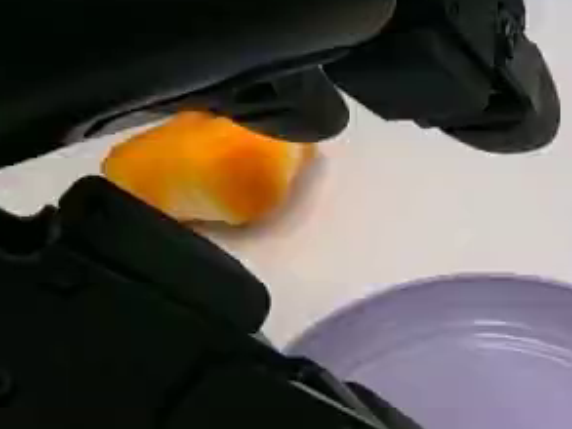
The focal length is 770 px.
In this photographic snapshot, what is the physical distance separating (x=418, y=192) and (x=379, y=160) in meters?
0.034

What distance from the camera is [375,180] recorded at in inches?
16.03

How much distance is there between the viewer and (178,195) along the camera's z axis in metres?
0.365

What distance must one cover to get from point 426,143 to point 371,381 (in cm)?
16.5

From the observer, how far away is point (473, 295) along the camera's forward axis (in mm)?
315

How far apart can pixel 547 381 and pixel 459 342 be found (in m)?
0.039

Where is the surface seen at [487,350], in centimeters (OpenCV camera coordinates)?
(8.3, 5.6, 31.0)

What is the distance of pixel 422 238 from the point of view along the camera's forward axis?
1.220 feet

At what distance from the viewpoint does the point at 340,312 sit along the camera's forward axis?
1.013 feet

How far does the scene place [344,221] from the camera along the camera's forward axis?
1.270 feet

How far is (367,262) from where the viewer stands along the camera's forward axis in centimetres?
36.6

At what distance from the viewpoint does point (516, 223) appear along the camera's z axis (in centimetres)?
37.1

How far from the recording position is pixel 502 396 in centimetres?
29.5

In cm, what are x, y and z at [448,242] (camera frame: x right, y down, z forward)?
(7.9, 1.4, 36.7)

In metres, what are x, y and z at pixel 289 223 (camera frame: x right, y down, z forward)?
(0.003, 0.004, 0.392)
